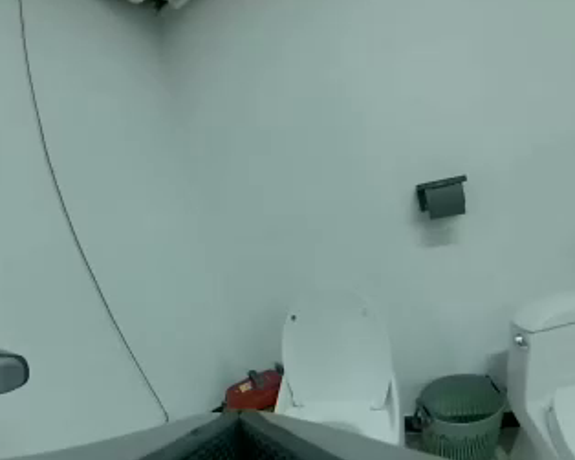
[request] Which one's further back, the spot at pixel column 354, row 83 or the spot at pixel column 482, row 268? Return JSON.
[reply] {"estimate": "spot at pixel column 354, row 83"}
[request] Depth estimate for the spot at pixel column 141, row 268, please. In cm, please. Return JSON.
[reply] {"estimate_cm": 105.2}
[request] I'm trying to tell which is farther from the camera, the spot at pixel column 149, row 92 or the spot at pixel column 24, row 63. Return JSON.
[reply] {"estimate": "spot at pixel column 149, row 92"}
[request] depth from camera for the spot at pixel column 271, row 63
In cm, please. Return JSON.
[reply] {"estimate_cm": 131.8}
